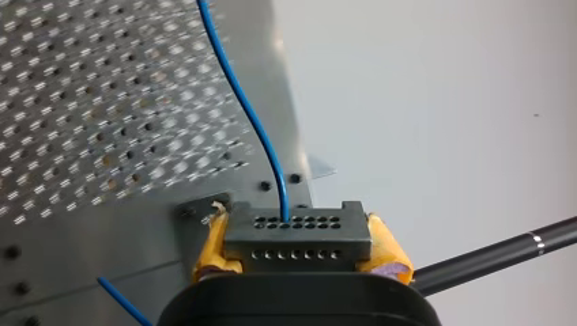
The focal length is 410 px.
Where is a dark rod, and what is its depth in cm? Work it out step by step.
Location: (497, 256)
Edges: (493, 245), (501, 269)
Size in pixels = √((501 − 493)² + (269 − 245)²) = 25 px
Actual size ≈ 2.8 cm
Depth = focal length × actual size / size in pixels = 410 × 2.8 / 25 = 45.9 cm
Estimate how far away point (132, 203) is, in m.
0.354
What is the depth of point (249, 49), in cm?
37.2
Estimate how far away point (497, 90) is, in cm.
45.0
